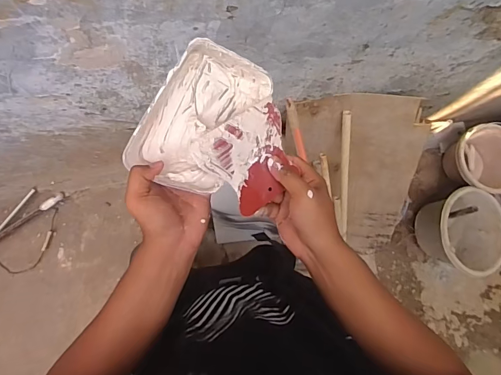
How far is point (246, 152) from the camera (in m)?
0.440
